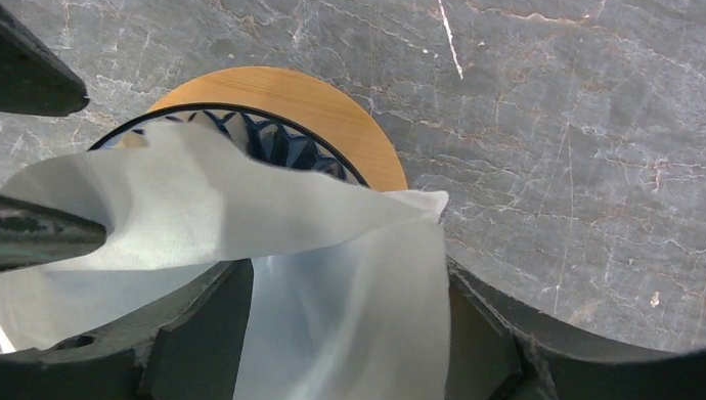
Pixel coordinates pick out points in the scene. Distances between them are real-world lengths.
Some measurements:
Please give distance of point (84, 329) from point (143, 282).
20 millimeters
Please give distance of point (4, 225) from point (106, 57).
211 millimeters
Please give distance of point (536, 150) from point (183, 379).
256 millimeters
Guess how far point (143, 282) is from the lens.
120 millimeters
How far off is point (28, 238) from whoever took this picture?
80 millimeters
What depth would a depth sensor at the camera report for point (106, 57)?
249 millimeters
